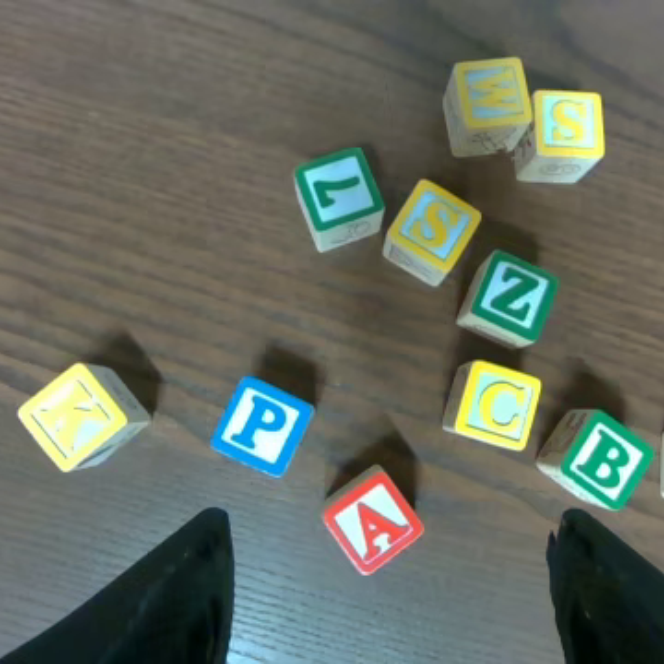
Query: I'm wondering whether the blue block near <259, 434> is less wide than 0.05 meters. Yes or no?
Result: yes
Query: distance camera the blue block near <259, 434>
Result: Looking through the camera, the blue block near <259, 434> is about 9.0 inches away.
